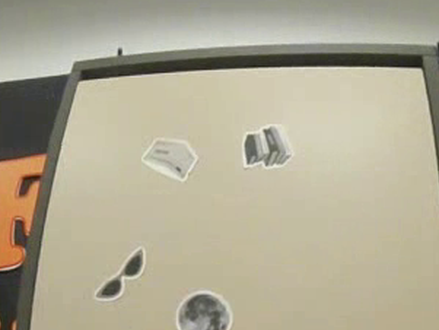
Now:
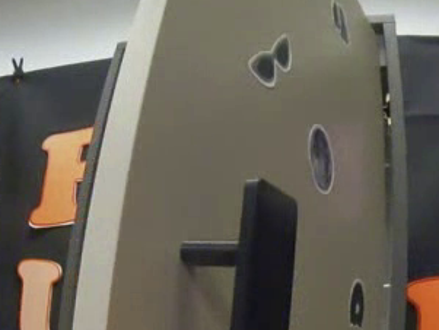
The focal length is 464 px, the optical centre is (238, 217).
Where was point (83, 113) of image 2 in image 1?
[28, 139]
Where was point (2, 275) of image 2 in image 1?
out of view
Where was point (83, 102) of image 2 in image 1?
[28, 127]
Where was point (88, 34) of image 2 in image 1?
[34, 48]
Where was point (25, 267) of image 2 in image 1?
out of view
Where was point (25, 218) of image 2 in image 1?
out of view
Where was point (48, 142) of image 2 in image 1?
out of view
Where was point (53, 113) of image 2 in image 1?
out of view
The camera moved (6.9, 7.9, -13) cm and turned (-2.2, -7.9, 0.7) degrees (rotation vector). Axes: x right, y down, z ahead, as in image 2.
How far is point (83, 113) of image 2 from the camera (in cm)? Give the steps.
Match in image 1: (28, 139)
Lens distortion: too large to triangulate
Depth by eye ≈ 110.3 cm
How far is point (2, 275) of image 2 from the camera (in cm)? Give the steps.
Match in image 1: out of view, so can't triangulate
Depth by eye ≈ 100.2 cm
